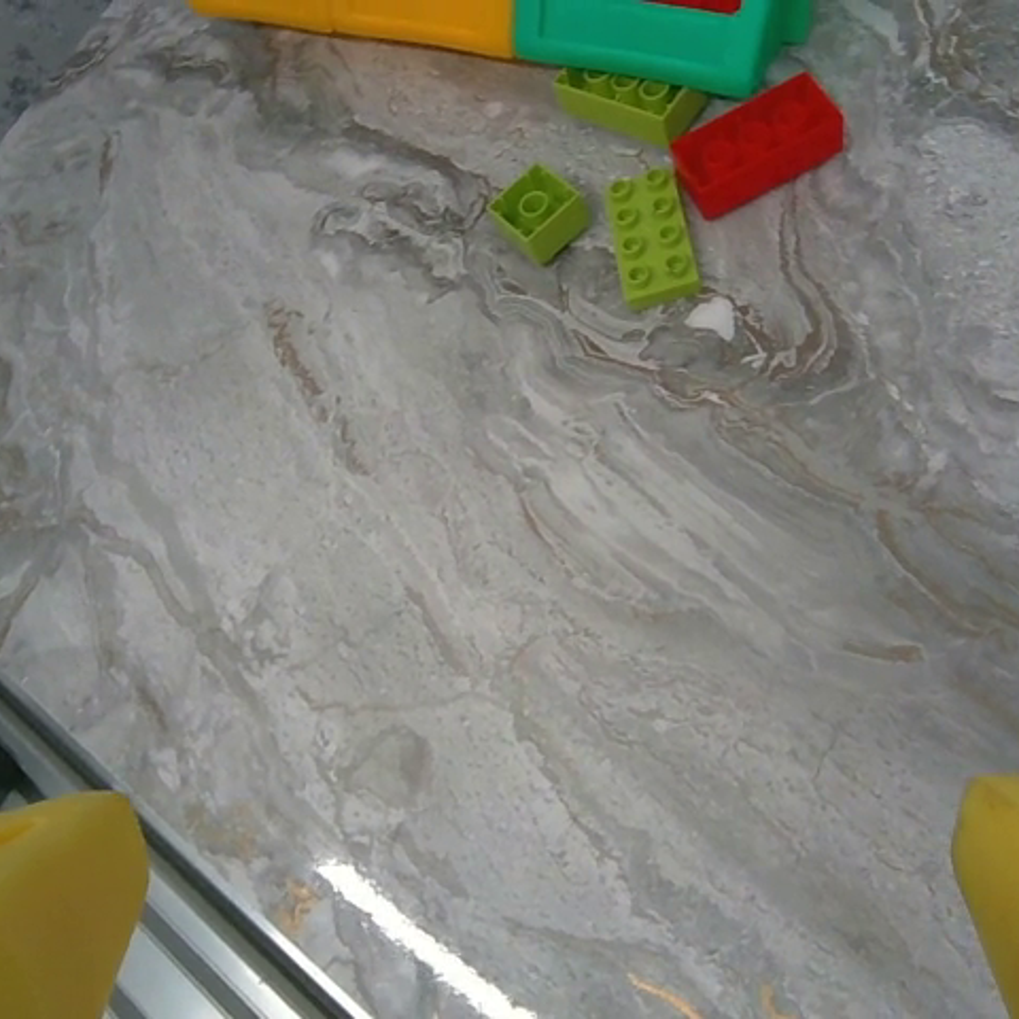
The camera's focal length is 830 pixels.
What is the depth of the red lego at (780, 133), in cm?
32.7
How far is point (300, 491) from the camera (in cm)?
37.5
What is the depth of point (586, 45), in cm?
37.0
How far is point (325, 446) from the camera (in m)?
0.380
